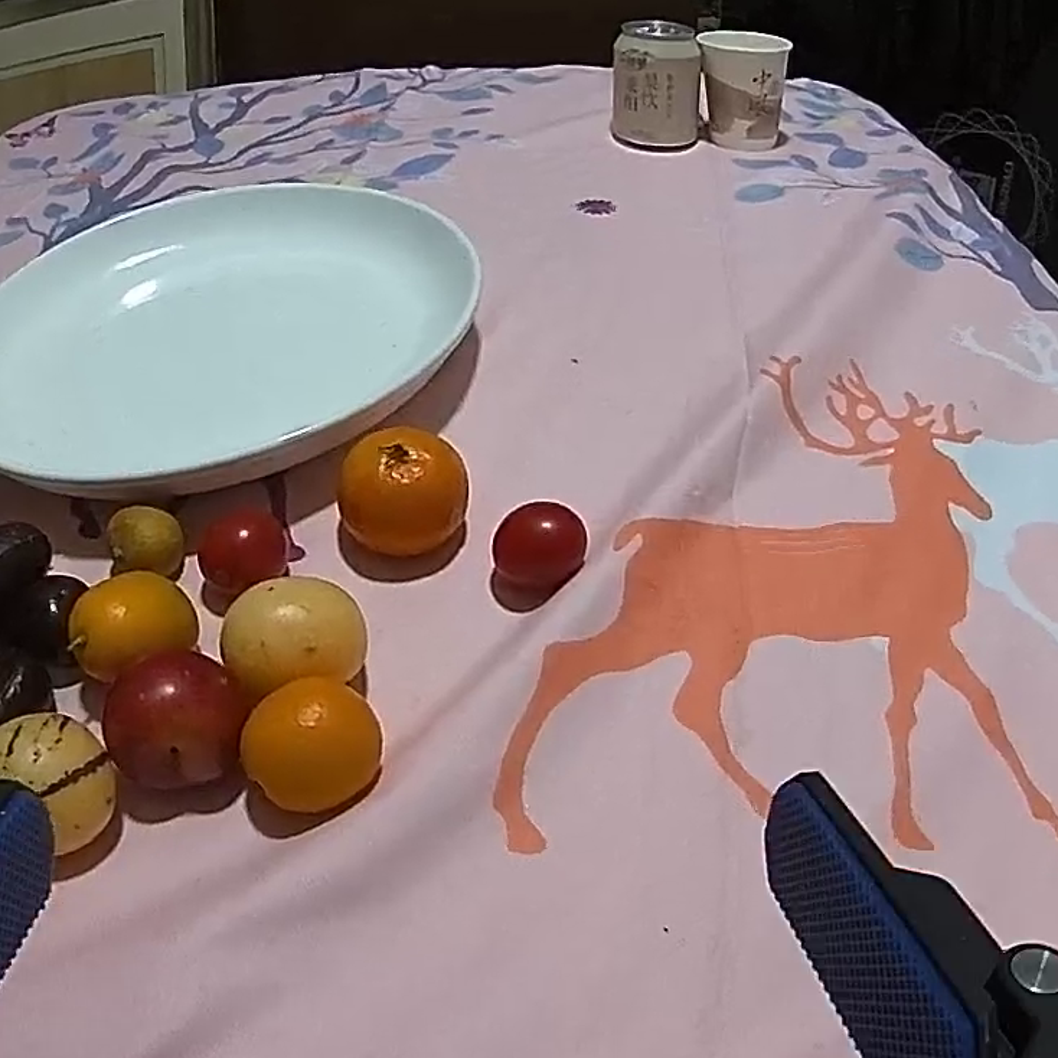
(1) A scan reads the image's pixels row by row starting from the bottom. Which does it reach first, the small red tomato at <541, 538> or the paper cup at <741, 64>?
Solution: the small red tomato
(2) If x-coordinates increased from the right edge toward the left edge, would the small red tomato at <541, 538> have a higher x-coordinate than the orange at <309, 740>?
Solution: no
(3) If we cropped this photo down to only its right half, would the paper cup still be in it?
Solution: yes
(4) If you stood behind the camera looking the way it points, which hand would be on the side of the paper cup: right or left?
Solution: right
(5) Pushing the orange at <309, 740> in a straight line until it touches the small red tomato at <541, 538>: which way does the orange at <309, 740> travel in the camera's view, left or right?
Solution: right
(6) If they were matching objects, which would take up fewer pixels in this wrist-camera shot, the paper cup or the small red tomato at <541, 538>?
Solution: the paper cup
